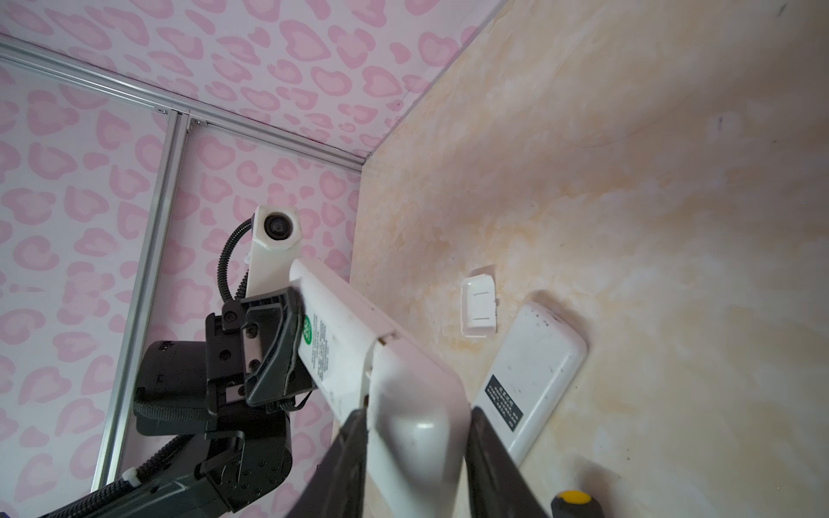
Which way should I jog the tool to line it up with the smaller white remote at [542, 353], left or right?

right

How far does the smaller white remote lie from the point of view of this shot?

203 millimetres

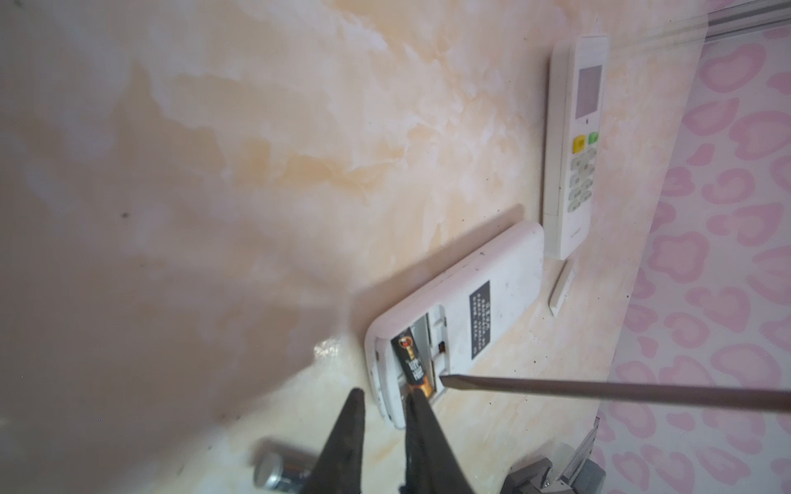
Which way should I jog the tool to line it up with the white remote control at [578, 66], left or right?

right

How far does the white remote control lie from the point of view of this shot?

155 millimetres

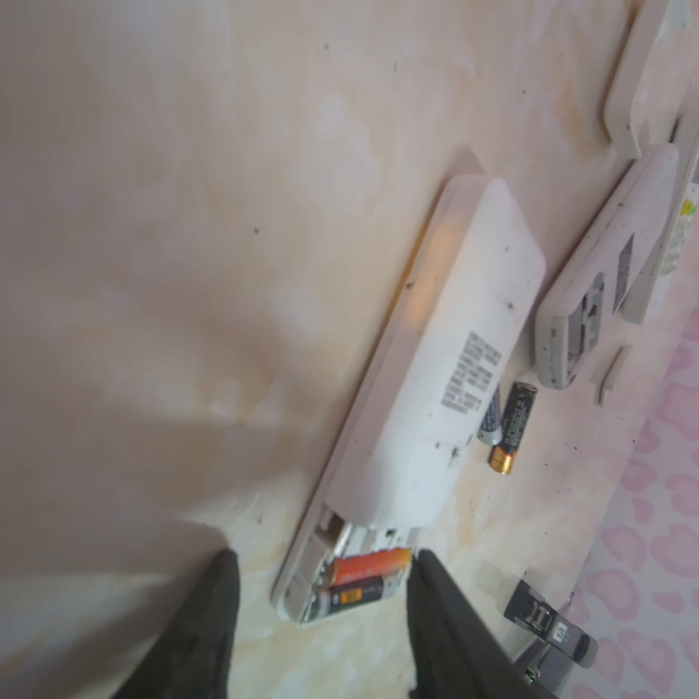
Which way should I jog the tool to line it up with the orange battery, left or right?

right

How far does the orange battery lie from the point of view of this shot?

123 millimetres

